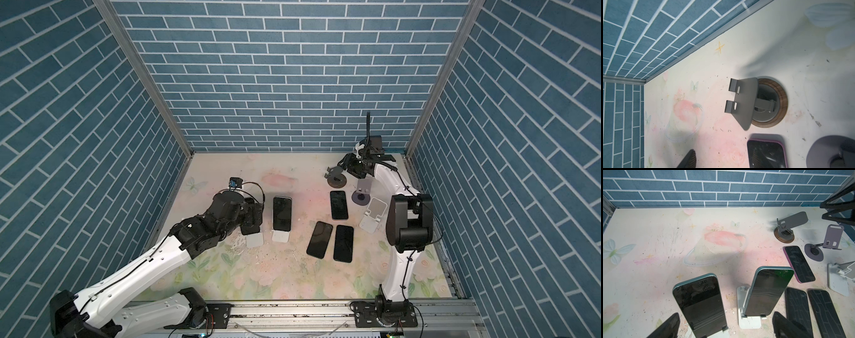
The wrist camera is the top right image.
The gripper's remaining advance to be level with the empty wood-based stand near [769, 101] is 101 mm.
Taken left-right from the claw, the empty wood-based stand near [769, 101] is located 86 mm right.
